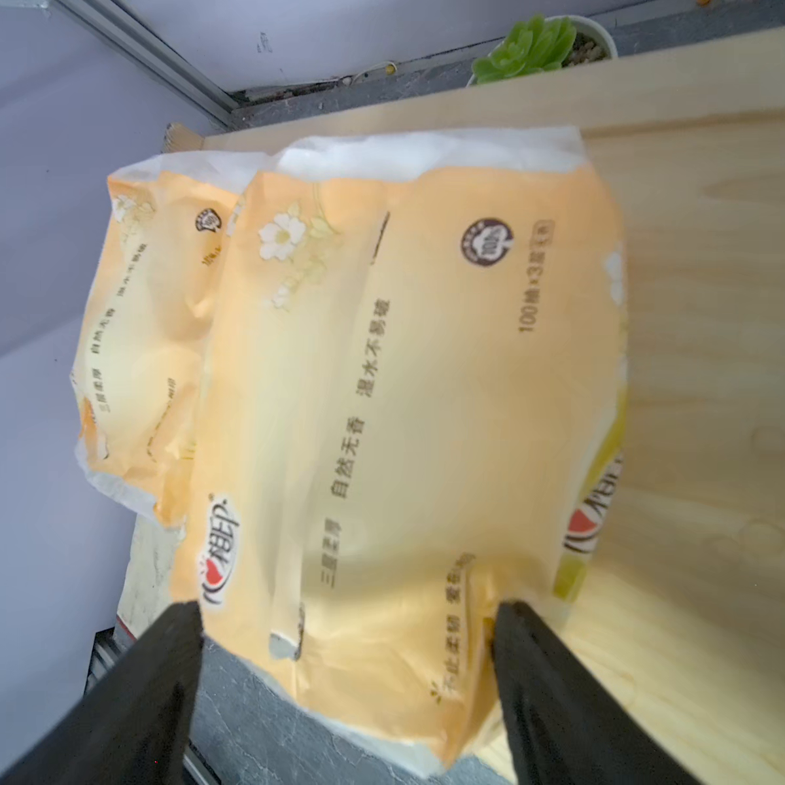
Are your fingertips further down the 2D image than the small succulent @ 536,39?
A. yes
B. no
A
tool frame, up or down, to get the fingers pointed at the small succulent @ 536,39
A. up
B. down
A
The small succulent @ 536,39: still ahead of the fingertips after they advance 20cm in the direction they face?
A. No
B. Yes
B
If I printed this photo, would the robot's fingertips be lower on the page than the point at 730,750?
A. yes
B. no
B
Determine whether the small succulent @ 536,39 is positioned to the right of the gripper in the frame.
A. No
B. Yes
B
